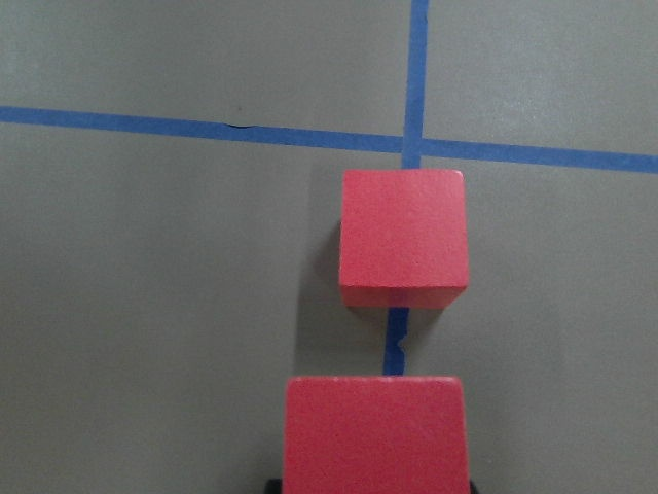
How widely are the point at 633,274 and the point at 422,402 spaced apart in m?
0.145

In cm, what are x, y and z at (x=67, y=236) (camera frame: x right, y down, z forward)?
(-13.1, -0.5, 23.8)

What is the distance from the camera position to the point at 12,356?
22.3 centimetres

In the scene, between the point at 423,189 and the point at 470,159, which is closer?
the point at 423,189

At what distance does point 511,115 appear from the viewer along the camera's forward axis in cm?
24.6

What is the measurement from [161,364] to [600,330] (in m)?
0.202

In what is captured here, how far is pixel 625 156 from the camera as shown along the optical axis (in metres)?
0.238

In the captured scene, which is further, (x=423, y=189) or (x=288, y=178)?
(x=288, y=178)

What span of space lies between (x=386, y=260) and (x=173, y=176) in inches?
5.08

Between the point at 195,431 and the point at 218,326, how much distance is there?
0.047 meters

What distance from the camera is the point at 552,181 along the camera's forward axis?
236mm

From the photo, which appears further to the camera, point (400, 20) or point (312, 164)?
point (400, 20)

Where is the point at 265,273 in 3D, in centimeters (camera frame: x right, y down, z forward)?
(-3.1, 1.4, 22.9)

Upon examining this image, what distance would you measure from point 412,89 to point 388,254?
117 millimetres

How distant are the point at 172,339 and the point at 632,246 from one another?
0.223 m

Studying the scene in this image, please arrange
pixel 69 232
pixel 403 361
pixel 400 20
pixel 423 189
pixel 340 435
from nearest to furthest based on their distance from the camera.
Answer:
pixel 340 435 → pixel 423 189 → pixel 403 361 → pixel 69 232 → pixel 400 20

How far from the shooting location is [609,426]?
20.6 centimetres

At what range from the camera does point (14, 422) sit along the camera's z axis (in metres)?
0.214

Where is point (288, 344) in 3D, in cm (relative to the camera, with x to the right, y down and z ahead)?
(-1.9, 4.6, 21.9)

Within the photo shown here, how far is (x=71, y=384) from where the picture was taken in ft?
0.715

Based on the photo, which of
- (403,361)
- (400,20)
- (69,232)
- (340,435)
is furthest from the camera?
(400,20)

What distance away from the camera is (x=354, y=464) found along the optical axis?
0.451 ft

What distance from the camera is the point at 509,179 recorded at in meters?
0.237
